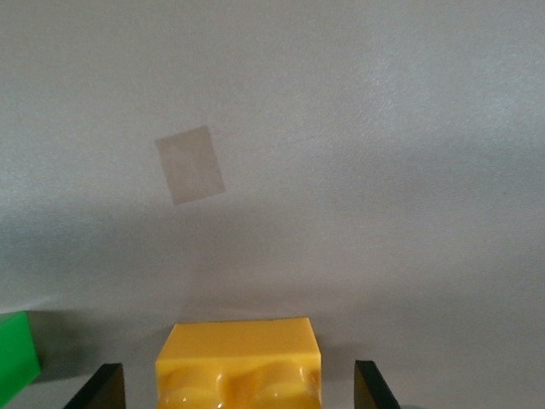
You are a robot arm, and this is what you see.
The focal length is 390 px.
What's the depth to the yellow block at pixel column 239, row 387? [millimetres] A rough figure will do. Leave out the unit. 140
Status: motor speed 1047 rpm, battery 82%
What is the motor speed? The motor speed is 1047 rpm.
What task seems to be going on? The gripper seems to be picking up or moving a yellow toy block.
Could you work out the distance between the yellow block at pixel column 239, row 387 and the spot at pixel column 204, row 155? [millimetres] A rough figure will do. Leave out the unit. 95
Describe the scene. A yellow toy block sits between two dark gripper fingers at the bottom of the view, over a plain grey surface. Part of a green object shows at the left edge. A small brownish four-sided patch is on the surface above.
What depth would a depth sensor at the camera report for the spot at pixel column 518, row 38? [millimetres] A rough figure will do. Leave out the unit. 175
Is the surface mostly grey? Yes, the surface is mostly grey.
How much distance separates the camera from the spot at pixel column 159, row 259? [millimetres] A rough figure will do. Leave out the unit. 172
